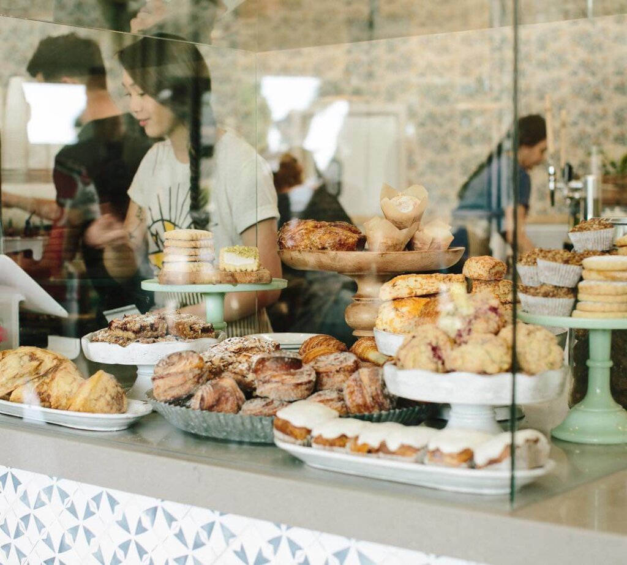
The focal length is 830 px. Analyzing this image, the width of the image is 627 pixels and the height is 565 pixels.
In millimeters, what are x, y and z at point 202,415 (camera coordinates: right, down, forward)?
(-179, 214, 1334)

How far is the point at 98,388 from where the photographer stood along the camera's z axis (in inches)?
57.1

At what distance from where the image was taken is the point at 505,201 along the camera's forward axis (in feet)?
3.73

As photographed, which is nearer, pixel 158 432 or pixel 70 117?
pixel 158 432

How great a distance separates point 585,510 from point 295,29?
1.42m

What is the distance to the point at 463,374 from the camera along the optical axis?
114 centimetres

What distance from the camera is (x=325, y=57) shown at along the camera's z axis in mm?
2006

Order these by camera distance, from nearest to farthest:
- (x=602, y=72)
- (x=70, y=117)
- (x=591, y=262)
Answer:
1. (x=591, y=262)
2. (x=70, y=117)
3. (x=602, y=72)

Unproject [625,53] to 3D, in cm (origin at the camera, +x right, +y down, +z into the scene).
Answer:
(165, -121, 439)

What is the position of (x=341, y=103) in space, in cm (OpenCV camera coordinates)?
(7, -42, 193)

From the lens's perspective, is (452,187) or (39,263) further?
(39,263)

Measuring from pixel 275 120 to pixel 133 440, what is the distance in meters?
0.94

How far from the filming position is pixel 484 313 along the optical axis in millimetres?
1192

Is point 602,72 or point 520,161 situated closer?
point 520,161

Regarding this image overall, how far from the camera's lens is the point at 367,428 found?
1164mm

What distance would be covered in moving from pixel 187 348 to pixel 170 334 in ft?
0.19

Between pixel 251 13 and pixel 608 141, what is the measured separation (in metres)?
3.26

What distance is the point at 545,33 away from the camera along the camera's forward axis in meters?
2.13

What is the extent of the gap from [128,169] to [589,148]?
3.26 metres

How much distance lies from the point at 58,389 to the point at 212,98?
3.15 feet

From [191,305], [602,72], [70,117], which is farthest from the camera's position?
[602,72]

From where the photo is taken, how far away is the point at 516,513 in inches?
39.6

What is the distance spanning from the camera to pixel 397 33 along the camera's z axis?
1.84 m
